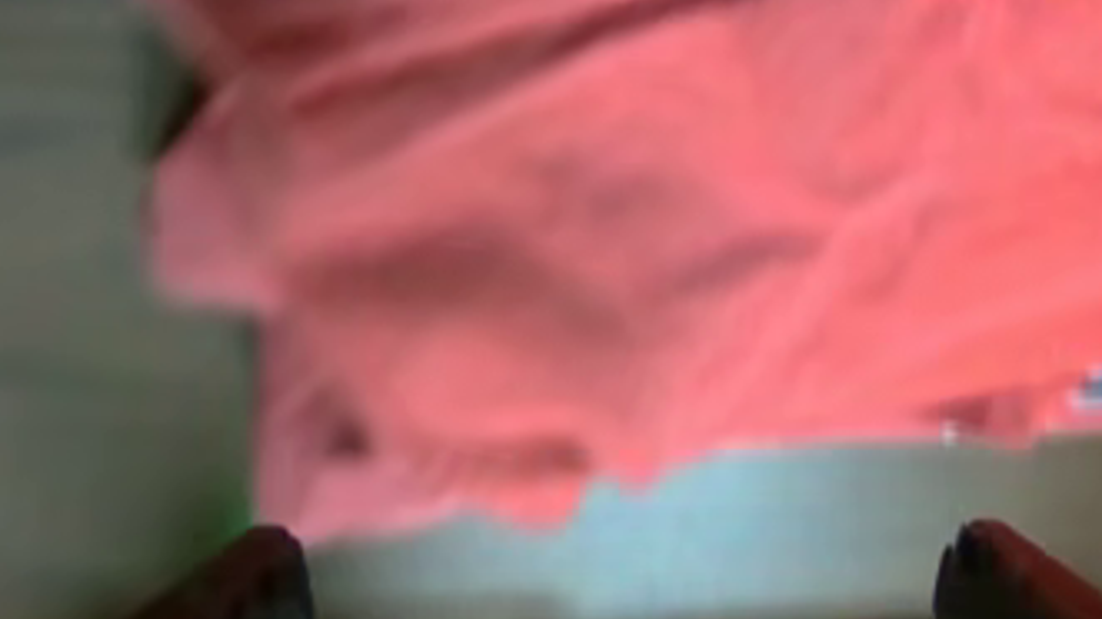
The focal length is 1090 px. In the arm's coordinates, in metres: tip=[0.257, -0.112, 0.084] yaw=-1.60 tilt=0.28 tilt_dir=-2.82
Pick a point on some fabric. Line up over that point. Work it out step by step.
Fabric: pixel (940, 14)
Where the gripper would land: (577, 158)
Offset right in the picture ≈ 0.047 m
Offset up in the picture ≈ 0.016 m
Picture right, in the arm's axes = (cos(yaw), sin(yaw)) = (cos(-1.60), sin(-1.60)) = (-0.029, -1.000)
Picture up, in the arm's axes = (-sin(yaw), cos(yaw)) = (1.000, -0.029)
Move = offset right × picture right + offset up × picture up = 0.047 × (-0.029, -1.000) + 0.016 × (1.000, -0.029) = (0.015, -0.047) m
Goal = tip + move = (0.257, -0.112) + (0.015, -0.047) = (0.272, -0.159) m
Distance to move = √(0.015² + (-0.047)²) = 0.049 m
Lined up to begin with (within 0.02 m)? 0.049 ≥ 0.02, so no
